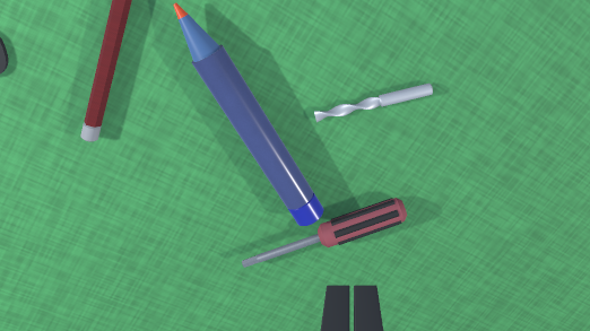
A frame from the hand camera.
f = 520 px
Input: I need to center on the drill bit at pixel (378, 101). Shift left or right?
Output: Hmm, right.
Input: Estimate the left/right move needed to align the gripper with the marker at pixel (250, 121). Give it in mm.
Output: Approximately 54 millimeters left.
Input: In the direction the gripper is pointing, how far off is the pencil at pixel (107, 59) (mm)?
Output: That'd be 163 millimeters.
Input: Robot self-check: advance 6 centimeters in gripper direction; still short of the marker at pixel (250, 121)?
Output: yes
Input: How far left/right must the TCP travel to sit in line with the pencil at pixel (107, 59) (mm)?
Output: 124 millimeters left, approximately.
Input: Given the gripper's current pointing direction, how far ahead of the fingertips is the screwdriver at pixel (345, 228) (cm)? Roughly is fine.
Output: 16 centimeters in the pointing direction.
